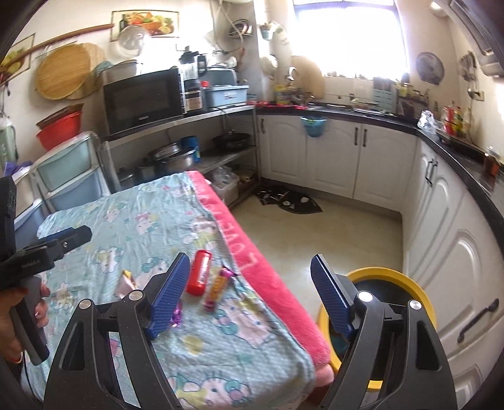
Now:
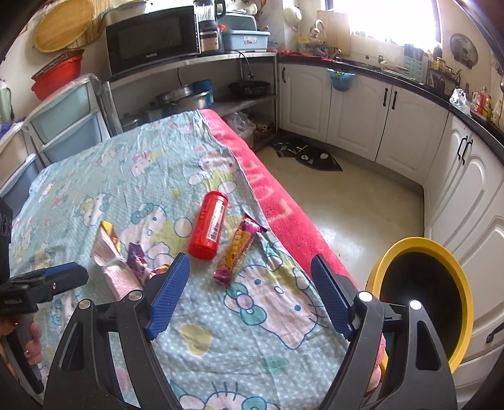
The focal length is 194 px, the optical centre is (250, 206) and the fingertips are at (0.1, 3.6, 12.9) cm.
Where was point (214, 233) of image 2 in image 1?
[203, 278]
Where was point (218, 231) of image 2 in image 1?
[205, 277]
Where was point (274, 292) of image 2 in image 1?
[243, 314]
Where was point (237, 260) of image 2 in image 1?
[218, 294]
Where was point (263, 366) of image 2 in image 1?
[237, 359]
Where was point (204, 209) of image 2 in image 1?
[196, 262]
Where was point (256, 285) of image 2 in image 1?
[232, 310]
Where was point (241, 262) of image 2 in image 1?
[221, 296]
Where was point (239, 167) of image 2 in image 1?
[220, 229]
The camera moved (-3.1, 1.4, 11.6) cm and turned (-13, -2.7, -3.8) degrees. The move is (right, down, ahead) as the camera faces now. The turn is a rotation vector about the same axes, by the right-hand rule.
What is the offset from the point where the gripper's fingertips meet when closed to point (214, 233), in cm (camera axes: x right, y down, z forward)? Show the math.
In image 1: (203, 278)
Lens distortion: small
Corrected for the turn = (203, 278) rotated by (13, 2.7, 3.8) degrees = (212, 228)
Shift in y = 228 - 233 = -5 px, too small to triangulate
Depth by eye: about 21.3 cm
Right of the camera = (x - centre x) * depth / focal length = (214 - 250) * 21.3 / 194 = -4.0 cm
Down from the camera = (y - centre y) * depth / focal length = (233 - 206) * 21.3 / 194 = 3.0 cm
From the fingertips = (right, down, depth) - fingertips = (-4.0, 3.0, 21.3) - (0.1, 3.6, 12.9) = (-4.1, -0.6, 8.4) cm
Would closing now pinch that exact spot? no
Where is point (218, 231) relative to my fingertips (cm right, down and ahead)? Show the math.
In image 1: (205, 277)
Lens distortion: small
Corrected for the turn = (205, 277) rotated by (13, 2.7, 3.8) degrees = (214, 227)
Shift in x = 214 - 218 = -4 px, too small to triangulate
Depth by eye: about 22.0 cm
Right of the camera = (x - centre x) * depth / focal length = (218 - 250) * 22.0 / 194 = -3.6 cm
Down from the camera = (y - centre y) * depth / focal length = (231 - 206) * 22.0 / 194 = 2.8 cm
From the fingertips = (right, down, depth) - fingertips = (-3.6, 2.8, 22.0) - (0.1, 3.6, 12.9) = (-3.7, -0.8, 9.1) cm
Would closing now pinch that exact spot? no
